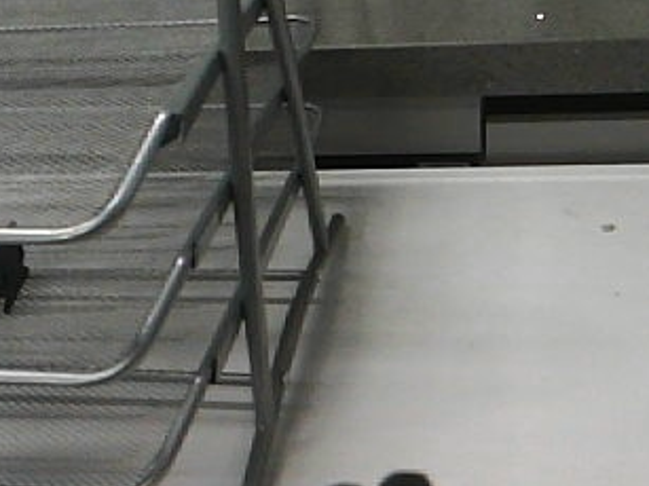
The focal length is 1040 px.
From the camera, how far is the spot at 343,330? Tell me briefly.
Depth: 591 millimetres.
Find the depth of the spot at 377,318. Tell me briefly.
That's 598 millimetres.
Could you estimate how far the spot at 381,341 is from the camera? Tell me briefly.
Depth: 578 millimetres.
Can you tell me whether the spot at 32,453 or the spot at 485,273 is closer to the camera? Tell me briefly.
The spot at 32,453 is closest.
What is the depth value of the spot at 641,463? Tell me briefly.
475 millimetres from the camera.
